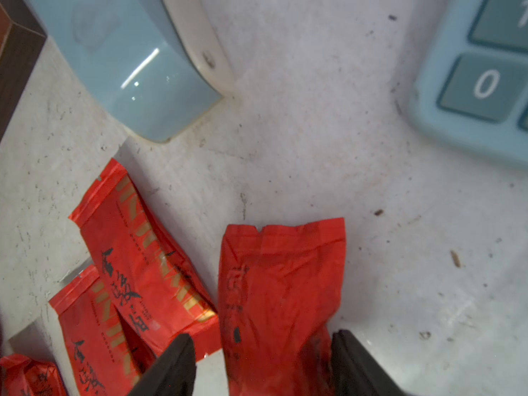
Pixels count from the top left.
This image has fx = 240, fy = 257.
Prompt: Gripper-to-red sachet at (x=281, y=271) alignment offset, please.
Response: 0.3 inches right, 1.1 inches up.

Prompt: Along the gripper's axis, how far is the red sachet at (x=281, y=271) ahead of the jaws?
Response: 0.4 inches.

